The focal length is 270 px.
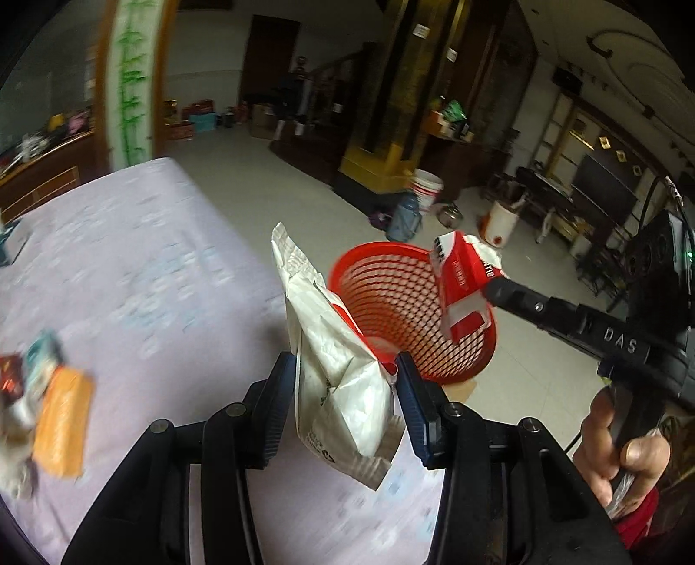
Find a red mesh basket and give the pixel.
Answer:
(473, 347)

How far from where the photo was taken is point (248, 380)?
21.1 cm

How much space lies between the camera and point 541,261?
8.118 ft

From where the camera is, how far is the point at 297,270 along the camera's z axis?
121mm

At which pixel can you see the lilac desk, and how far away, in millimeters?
[143, 270], 270 millimeters

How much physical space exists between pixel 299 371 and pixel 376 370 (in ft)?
0.11

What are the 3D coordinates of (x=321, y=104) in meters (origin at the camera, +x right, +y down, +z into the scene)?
(-0.299, -2.268, 2.725)

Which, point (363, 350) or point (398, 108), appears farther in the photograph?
point (398, 108)

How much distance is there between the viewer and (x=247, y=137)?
3.10 meters

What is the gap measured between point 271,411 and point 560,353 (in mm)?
2158

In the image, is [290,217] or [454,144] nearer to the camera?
[290,217]

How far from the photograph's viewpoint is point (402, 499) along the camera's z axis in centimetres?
15.6

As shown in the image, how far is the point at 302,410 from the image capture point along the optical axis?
107mm

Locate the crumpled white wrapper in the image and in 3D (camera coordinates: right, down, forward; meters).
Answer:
(334, 361), at (-0.004, 0.028, 0.100)

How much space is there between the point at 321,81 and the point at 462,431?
3454 mm

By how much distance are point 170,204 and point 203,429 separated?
45.4 centimetres

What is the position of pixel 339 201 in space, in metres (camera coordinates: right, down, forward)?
(-0.051, -0.743, 2.177)

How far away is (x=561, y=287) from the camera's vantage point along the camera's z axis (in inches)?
86.82

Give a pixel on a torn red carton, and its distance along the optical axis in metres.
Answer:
(462, 288), 0.182 metres

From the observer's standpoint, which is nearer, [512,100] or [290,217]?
[290,217]

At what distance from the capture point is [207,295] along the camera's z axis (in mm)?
266
